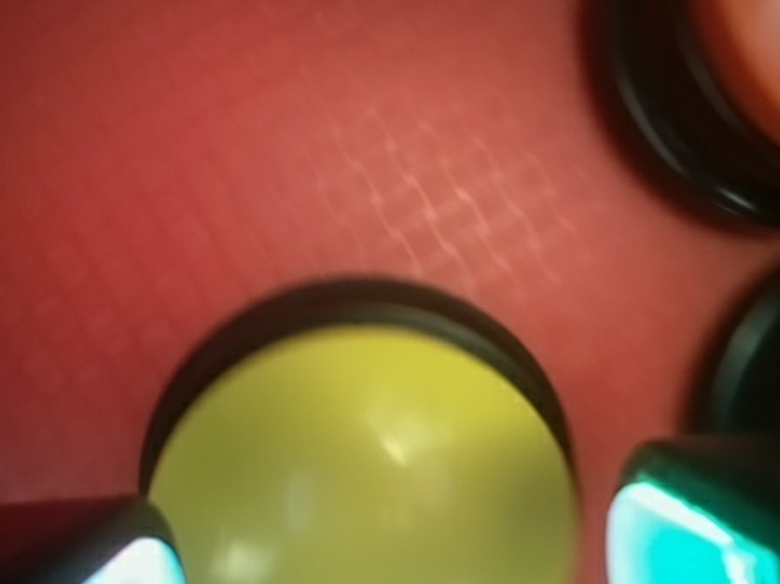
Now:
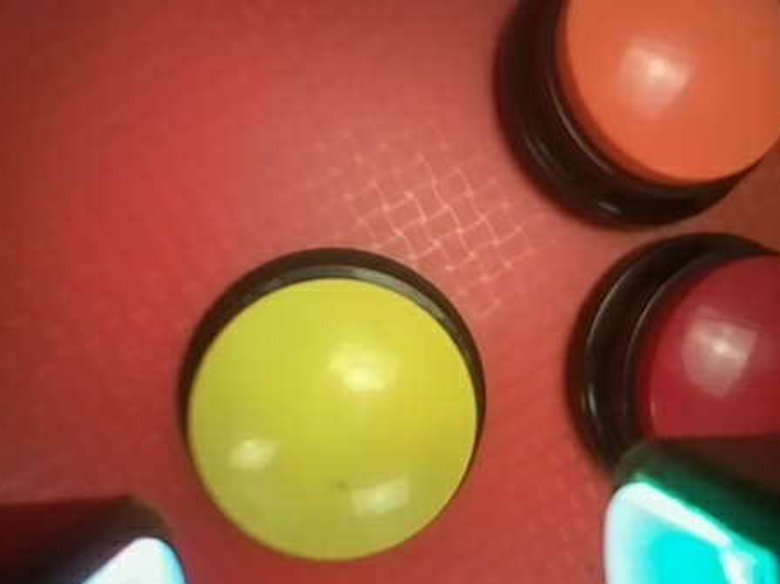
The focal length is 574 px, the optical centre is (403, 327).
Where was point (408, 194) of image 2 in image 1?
[461, 194]
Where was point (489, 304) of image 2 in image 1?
[578, 344]
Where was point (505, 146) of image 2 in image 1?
[596, 122]
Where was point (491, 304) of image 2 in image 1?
[580, 344]
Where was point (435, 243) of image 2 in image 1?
[501, 261]
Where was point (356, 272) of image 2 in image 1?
[388, 312]
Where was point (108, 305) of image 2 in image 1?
[48, 361]
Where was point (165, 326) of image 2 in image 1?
[126, 388]
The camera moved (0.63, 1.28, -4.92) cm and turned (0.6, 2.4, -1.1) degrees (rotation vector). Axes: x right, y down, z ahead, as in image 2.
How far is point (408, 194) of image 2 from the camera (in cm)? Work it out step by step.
Match in image 1: (461, 194)
Lens distortion: small
Corrected for the turn = (461, 194) rotated by (-0.6, -2.4, 1.1) degrees = (439, 202)
Disparity in x = 439 - 408 = 31 px
Pixels from centre = 439 - 403 = 36 px
Depth = (focal length × move right - pixels from centre × move ahead) / disparity = (574 × 0.63 - 36 × (-4.92)) / 31 = (361.62 - (-177.12)) / 31 = 538.74 / 31 = 17.4 cm
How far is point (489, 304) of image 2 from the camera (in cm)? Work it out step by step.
Match in image 1: (578, 344)
Lens distortion: small
Corrected for the turn = (578, 344) rotated by (-0.6, -2.4, 1.1) degrees = (552, 353)
Disparity in x = 552 - 489 = 63 px
Pixels from centre = 552 - 403 = 149 px
Depth = (focal length × move right - pixels from centre × move ahead) / disparity = (574 × 0.63 - 149 × (-4.92)) / 63 = (361.62 - (-733.08)) / 63 = 1094.7 / 63 = 17.4 cm
